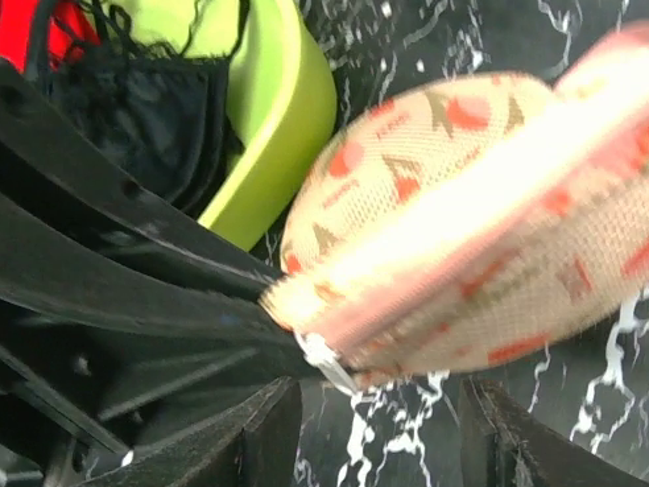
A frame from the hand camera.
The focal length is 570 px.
Q: lateral offset of the bag at column 508, row 197 from the end effector's fingertips. Give it in centimeters. Use a full sentence.

The side-to-side move that centers the gripper on the bag at column 508, row 197 is 3 centimetres to the right.

From where this photo was taken, how far away is the bag at column 508, row 197 in centimeters? Use a full sentence.

In this image, the depth of the bag at column 508, row 197 is roughly 12 centimetres.

